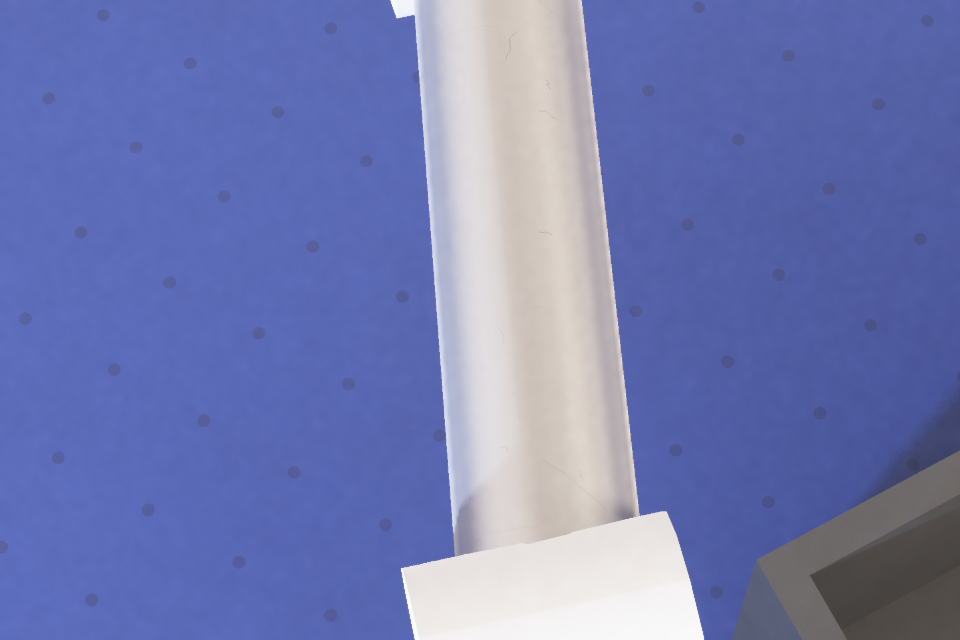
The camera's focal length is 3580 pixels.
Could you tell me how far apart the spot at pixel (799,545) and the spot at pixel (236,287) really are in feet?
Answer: approximately 1.0 feet
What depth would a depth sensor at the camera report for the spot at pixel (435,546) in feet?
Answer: approximately 4.6 feet
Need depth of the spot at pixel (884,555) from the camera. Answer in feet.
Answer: approximately 4.1 feet
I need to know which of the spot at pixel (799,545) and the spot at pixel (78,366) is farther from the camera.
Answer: the spot at pixel (78,366)
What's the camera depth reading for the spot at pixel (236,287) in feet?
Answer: approximately 4.7 feet
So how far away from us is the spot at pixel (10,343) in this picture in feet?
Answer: approximately 4.7 feet
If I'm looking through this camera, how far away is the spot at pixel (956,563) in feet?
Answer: approximately 4.5 feet
